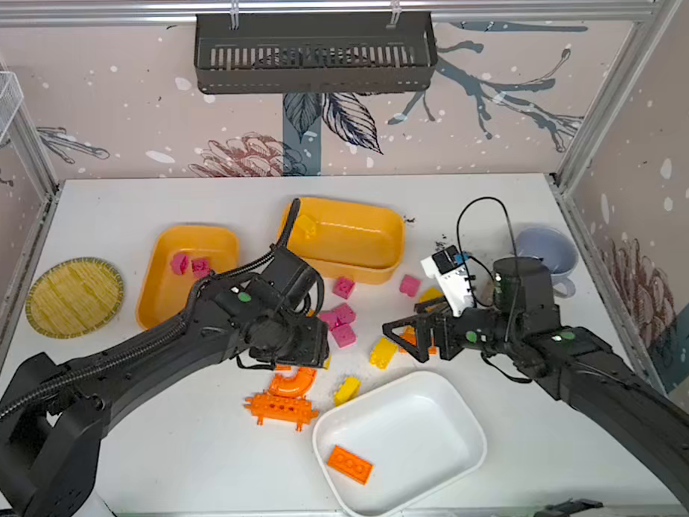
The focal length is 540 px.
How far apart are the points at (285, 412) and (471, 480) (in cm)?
29.2
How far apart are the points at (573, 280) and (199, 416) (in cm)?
71.4
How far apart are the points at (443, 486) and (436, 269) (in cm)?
30.7
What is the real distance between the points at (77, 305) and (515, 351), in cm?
77.1
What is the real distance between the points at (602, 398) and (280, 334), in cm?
36.1
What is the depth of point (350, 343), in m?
0.980
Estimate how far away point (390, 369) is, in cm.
95.0
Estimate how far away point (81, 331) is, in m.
0.975
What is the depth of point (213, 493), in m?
0.832
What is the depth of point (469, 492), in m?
0.775
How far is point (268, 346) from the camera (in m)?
0.698
